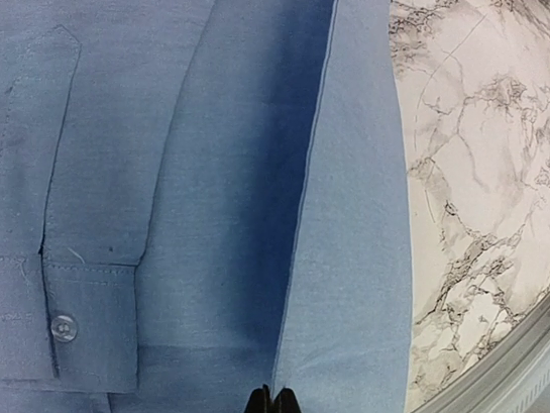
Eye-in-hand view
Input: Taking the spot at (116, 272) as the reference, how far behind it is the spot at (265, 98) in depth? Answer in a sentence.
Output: With the spot at (116, 272) set to zero depth, the spot at (265, 98) sits at 3.3 cm.
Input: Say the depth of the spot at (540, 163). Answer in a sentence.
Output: From the look of it, the spot at (540, 163) is 27.4 cm from the camera.
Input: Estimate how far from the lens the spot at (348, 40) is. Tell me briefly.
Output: The spot at (348, 40) sits 18.1 cm from the camera.
